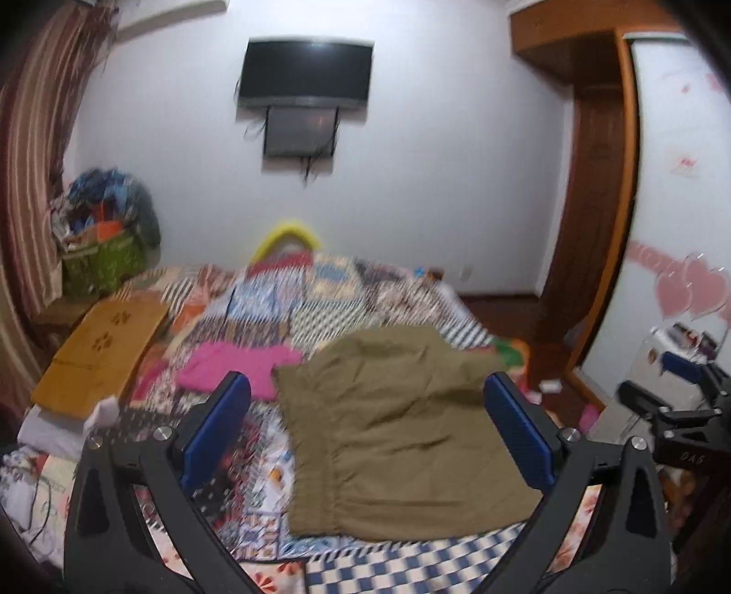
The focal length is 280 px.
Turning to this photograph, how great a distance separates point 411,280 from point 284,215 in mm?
1033

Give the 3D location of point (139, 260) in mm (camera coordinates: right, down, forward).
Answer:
(-1407, -217, 1309)

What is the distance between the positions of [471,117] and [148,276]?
6.708 feet

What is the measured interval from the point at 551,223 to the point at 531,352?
123.4 centimetres

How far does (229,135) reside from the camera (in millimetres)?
1273

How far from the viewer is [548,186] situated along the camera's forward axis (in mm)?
1844

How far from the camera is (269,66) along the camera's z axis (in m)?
1.09

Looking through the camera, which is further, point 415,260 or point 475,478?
point 415,260

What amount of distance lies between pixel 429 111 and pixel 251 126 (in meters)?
1.07

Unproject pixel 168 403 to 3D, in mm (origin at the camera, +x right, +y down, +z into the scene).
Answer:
(-359, 196, 389)

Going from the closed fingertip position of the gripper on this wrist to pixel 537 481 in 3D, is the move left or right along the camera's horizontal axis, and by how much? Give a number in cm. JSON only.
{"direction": "right", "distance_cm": 5.6}

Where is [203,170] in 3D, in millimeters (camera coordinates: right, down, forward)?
(-951, -727, 1317)

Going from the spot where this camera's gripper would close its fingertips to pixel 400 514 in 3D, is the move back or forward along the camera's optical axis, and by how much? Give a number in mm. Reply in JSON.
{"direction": "forward", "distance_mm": 82}

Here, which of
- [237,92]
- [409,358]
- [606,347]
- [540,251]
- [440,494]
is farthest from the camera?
[540,251]

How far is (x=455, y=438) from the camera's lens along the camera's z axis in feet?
1.16

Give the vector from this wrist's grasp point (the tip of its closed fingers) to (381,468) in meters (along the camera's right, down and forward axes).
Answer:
(0.016, 0.162, 0.146)

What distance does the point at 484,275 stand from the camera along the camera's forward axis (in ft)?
6.84

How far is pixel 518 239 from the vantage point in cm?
200.5

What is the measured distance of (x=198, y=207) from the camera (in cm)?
139.8

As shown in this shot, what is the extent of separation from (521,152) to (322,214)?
1543mm

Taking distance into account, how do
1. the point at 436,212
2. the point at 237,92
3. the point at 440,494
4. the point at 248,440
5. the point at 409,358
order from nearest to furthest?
the point at 440,494 < the point at 248,440 < the point at 409,358 < the point at 237,92 < the point at 436,212

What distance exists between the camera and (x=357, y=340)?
529 millimetres

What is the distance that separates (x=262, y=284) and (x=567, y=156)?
246.6 centimetres

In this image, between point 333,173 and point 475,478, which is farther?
point 333,173

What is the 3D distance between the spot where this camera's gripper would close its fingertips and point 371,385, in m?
0.33

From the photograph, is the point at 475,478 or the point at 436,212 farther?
the point at 436,212

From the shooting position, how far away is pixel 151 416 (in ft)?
1.01
